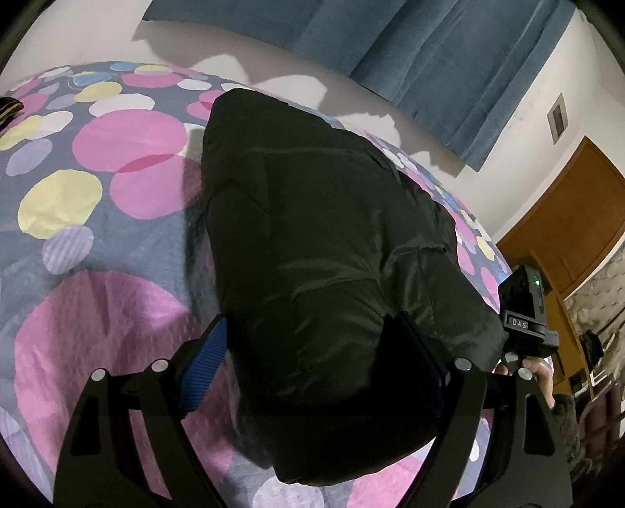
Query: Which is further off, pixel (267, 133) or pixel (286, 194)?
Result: Pixel (267, 133).
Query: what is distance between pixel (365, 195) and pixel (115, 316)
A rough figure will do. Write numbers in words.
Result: One hundred eighty-eight millimetres.
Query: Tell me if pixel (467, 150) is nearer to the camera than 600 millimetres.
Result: Nope.
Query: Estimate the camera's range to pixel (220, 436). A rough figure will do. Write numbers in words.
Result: One hundred two millimetres.
